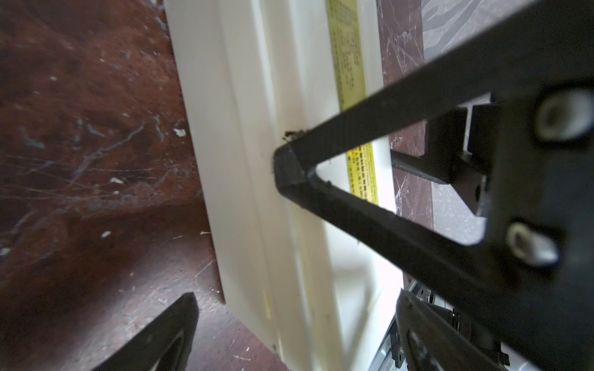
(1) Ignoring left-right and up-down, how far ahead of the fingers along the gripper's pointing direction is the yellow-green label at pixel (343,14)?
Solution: ~2.1 inches
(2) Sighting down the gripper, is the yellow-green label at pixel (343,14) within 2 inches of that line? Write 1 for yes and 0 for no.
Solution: 0
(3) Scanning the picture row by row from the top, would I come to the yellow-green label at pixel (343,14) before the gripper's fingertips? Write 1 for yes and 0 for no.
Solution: 1
